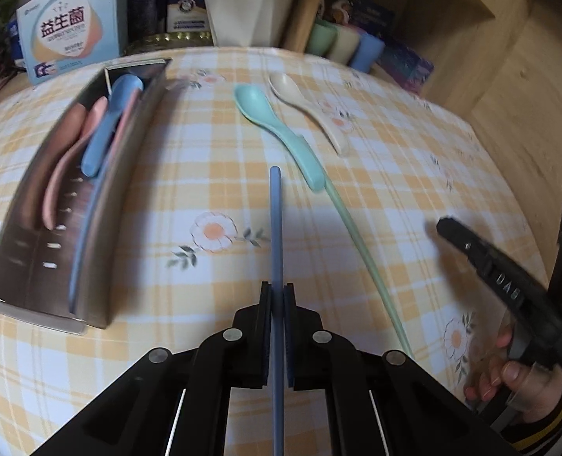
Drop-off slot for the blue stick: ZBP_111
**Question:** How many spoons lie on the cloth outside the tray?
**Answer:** There are two spoons on the cloth outside the tray.

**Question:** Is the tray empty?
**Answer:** No, it isn't.

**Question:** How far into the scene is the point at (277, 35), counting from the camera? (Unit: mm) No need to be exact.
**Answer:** As far as I can tell, the point at (277, 35) is 343 mm from the camera.

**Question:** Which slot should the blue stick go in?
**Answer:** ZBP_111

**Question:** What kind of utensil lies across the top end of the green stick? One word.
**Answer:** Spoon

